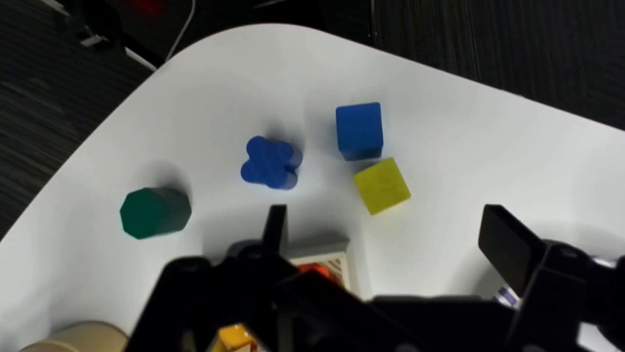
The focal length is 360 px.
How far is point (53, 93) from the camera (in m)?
1.181
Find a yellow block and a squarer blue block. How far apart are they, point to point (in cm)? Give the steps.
Yellow block: at (381, 184), depth ≈ 23.5 cm
Squarer blue block: at (359, 118), depth ≈ 23.9 cm
Difference across the image ≈ 4.6 cm
Depth difference = 23.9 − 23.5 = 0.4 cm
Distance = √(difference across the image² + depth difference²) = √(4.6² + 0.4²) = 4.6 cm
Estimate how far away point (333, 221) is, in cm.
29.8
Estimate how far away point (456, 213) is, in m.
0.284
